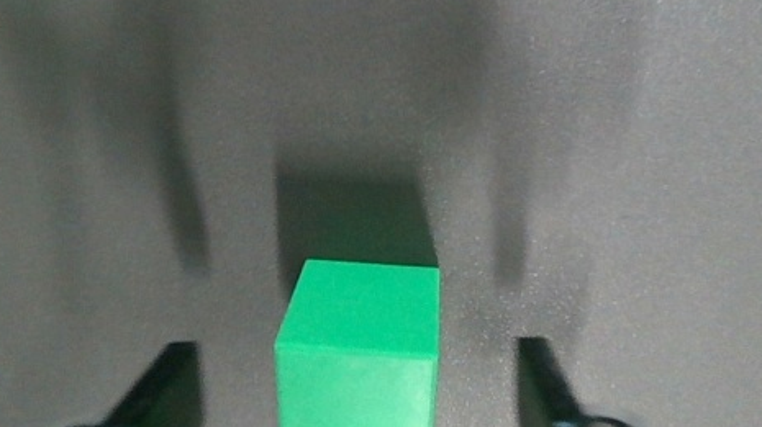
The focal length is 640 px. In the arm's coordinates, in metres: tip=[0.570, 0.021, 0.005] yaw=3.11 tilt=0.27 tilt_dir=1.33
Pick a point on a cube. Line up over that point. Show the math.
Cube: pixel (356, 365)
Spot straight below the gripper: (360, 389)
Offset right in the picture ≈ 0.003 m
Offset up in the picture ≈ 0.027 m
Picture right, in the arm's axes = (cos(yaw), sin(yaw)) = (cos(3.11), sin(3.11)) = (-1.000, 0.032)
Picture up, in the arm's axes = (-sin(yaw), cos(yaw)) = (-0.032, -1.000)
Move = offset right * picture right + offset up * picture up = 0.003 * (-1.000, 0.032) + 0.027 * (-0.032, -1.000) = (-0.004, -0.027) m
Goal = tip + move = (0.570, 0.021) + (-0.004, -0.027) = (0.566, -0.006) m
Length of the move = sqrt((-0.004)^2 + (-0.027)^2) = 0.027 m
Lined up to begin with (within 0.02 m)? 0.027 >= 0.02, so no
